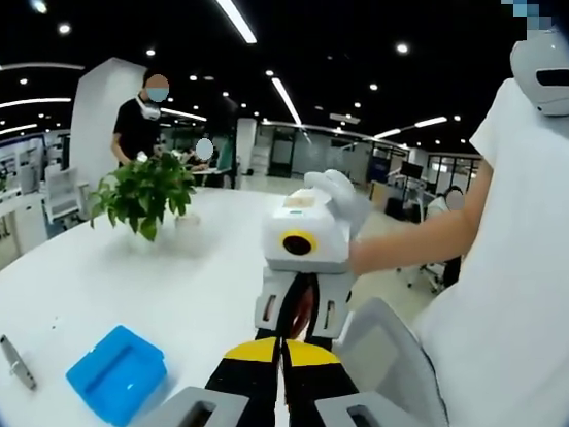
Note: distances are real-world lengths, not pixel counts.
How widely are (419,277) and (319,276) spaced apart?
118.44 inches

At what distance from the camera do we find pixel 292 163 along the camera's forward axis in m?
5.843

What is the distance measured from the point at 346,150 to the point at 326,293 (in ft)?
19.728

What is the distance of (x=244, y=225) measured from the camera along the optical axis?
0.994 meters

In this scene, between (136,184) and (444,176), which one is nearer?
(136,184)

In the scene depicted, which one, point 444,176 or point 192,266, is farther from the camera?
point 444,176

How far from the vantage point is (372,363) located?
265mm

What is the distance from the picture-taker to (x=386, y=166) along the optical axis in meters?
5.587

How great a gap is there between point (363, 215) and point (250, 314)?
38.2 cm

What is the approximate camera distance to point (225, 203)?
1306 millimetres

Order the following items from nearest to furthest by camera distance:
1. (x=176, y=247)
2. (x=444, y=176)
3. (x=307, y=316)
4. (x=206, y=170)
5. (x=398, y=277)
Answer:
(x=307, y=316) → (x=176, y=247) → (x=206, y=170) → (x=398, y=277) → (x=444, y=176)

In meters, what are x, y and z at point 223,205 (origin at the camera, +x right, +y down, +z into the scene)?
(-0.365, -0.049, 1.264)

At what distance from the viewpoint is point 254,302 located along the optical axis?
0.492 metres

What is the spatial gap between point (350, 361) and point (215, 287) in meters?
0.380

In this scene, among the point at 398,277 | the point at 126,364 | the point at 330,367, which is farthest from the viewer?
the point at 398,277

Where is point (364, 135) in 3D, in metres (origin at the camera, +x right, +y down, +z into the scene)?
(2.195, -2.188, 5.473)

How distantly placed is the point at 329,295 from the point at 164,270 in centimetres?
55.6

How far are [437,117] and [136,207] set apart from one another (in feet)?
17.583

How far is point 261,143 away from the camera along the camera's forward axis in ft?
18.889

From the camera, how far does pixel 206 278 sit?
0.555m

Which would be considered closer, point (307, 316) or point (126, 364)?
point (307, 316)

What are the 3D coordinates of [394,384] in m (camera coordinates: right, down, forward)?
(0.160, 0.239, 0.209)

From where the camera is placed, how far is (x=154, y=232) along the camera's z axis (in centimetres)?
58.4
